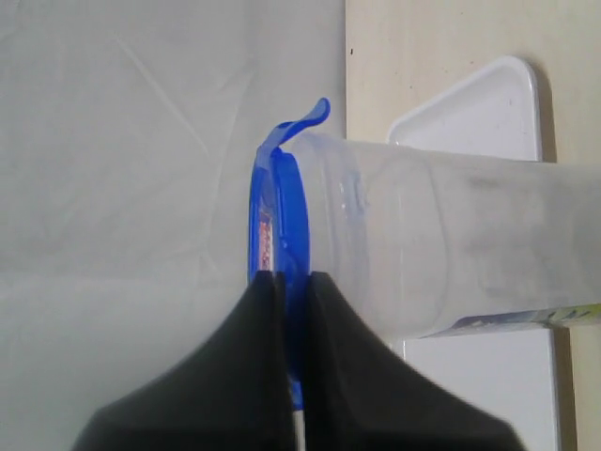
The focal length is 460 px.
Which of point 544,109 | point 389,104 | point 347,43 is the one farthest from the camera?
point 347,43

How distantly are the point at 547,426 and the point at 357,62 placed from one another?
431mm

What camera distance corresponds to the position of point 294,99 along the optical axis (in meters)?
0.589

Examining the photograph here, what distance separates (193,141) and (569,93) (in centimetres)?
40.0

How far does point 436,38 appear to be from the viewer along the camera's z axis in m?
0.391

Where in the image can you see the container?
[451, 243]

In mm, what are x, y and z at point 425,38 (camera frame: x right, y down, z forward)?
(112, -145, 408)

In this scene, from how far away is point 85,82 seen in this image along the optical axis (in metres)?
0.521

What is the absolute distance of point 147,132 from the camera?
1.757 feet

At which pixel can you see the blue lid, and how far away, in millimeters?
(283, 215), 124 millimeters

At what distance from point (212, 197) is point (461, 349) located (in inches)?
12.81

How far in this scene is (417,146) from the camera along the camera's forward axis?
1.361ft

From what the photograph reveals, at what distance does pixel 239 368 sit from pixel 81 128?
20.13 inches

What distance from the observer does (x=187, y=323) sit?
528mm

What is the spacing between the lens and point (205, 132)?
21.84 inches

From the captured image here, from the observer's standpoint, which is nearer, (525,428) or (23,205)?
(525,428)

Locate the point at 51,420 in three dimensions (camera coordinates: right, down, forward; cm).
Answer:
(-25.2, 22.0, 47.6)

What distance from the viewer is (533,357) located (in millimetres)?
270

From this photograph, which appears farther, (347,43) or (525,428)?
(347,43)
